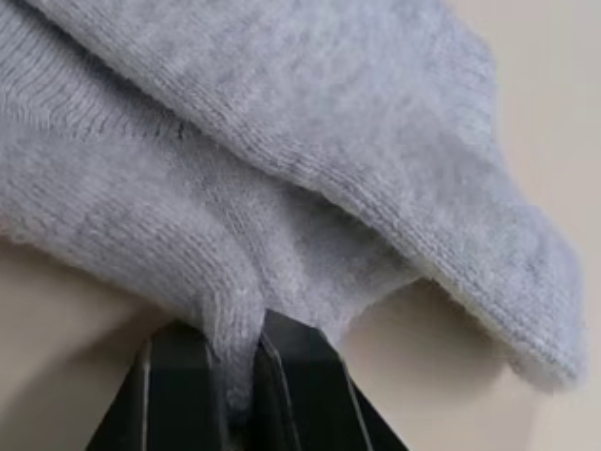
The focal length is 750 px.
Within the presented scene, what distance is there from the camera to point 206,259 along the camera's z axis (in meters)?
0.085

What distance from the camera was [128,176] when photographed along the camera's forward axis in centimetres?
8.8

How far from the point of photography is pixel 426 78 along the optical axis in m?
0.129

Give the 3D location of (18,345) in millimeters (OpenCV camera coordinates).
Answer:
(-35, 15, 88)

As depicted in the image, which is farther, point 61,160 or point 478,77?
point 478,77

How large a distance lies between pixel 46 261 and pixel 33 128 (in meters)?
0.017

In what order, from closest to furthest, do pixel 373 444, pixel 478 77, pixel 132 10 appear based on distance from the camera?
pixel 373 444 < pixel 132 10 < pixel 478 77

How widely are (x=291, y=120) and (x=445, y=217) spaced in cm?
2.6

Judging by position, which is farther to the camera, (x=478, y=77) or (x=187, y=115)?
(x=478, y=77)

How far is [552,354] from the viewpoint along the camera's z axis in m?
0.108

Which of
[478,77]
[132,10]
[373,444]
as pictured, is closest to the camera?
[373,444]

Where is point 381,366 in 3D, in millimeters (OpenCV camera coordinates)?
(12, 21, 112)

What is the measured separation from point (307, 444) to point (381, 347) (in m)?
0.046

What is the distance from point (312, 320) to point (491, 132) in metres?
0.056

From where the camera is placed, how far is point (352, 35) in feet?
0.390

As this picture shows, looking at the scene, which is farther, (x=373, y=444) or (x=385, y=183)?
(x=385, y=183)

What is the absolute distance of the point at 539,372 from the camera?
11.4 centimetres

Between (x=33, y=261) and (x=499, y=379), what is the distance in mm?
74

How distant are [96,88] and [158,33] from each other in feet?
0.035

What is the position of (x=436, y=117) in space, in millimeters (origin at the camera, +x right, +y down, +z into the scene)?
(21, -17, 123)

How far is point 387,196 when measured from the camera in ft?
0.338

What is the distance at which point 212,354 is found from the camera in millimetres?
78

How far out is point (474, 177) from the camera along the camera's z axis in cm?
11.8
